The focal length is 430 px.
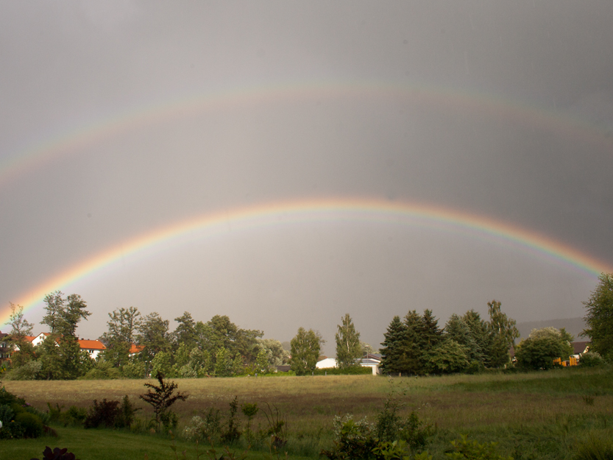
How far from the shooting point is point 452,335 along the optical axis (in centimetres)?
6460

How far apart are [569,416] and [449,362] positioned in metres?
44.1

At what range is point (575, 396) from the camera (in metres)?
22.3

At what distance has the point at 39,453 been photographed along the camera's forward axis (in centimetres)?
850

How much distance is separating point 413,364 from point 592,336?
72.9ft

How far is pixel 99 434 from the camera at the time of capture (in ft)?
41.9

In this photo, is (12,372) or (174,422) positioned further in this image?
(12,372)

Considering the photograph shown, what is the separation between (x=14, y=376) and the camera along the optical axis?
63.5 metres

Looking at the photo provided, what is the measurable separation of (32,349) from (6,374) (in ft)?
25.3

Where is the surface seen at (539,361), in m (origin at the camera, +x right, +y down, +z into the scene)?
(28.90, 16.28, 52.87)

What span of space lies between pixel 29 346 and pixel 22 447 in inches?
2919

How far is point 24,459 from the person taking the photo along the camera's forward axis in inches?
320

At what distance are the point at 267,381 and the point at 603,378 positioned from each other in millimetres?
37941

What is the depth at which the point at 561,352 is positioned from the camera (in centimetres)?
5303

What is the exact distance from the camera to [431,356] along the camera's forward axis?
2260 inches

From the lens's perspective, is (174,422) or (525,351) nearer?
(174,422)

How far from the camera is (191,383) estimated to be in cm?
5123

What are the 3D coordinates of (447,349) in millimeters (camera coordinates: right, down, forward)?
(18826, 15988, 56696)

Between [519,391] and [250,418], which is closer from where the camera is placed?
[250,418]

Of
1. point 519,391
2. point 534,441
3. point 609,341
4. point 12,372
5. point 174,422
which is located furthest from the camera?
point 12,372

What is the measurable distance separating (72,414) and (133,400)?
13588 mm

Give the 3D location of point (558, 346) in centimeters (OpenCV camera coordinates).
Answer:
(3140, 1447, 5293)

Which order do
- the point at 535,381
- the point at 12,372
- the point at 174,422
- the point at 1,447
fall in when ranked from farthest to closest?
the point at 12,372, the point at 535,381, the point at 174,422, the point at 1,447
